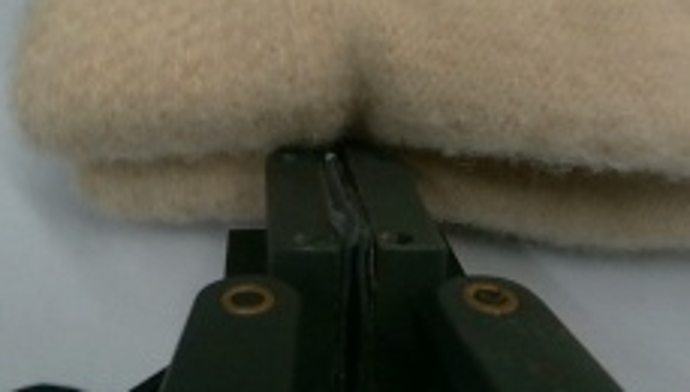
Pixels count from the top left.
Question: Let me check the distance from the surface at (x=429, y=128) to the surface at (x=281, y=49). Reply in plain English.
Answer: About 1.0in apart.

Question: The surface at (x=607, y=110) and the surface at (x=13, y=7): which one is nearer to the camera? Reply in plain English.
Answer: That's the surface at (x=607, y=110).

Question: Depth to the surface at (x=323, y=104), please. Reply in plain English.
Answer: Maybe 3.2in.

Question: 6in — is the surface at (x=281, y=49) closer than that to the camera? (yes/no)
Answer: yes

